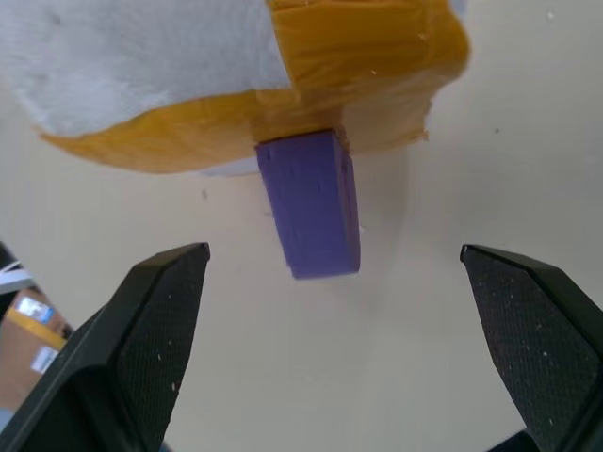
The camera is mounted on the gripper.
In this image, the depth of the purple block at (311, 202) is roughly 11 cm.
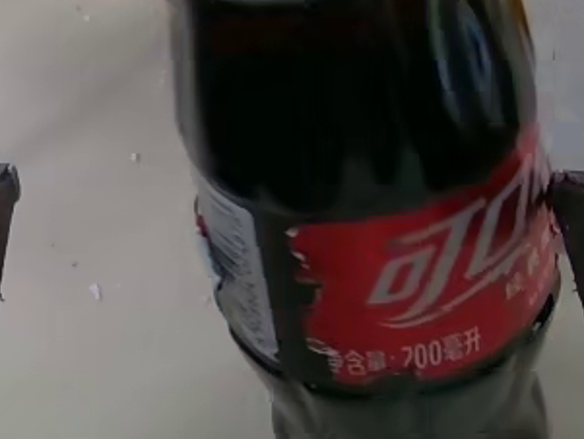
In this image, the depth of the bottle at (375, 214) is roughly 9 cm.
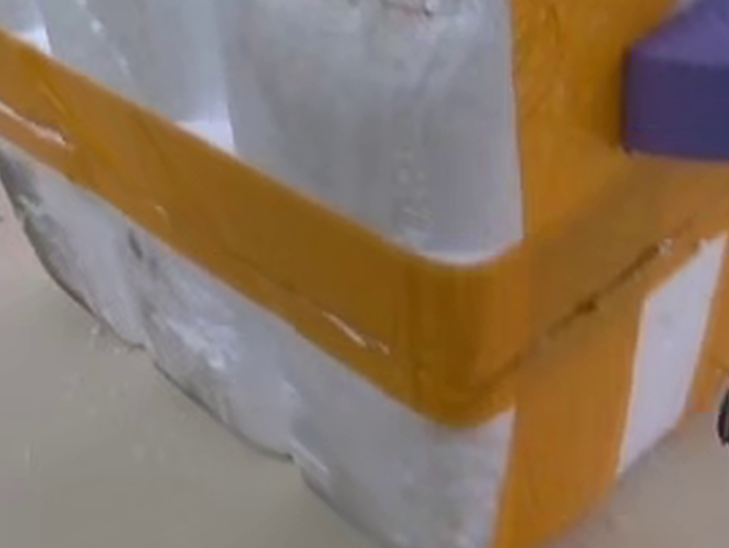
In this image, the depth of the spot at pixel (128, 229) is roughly 32 cm.
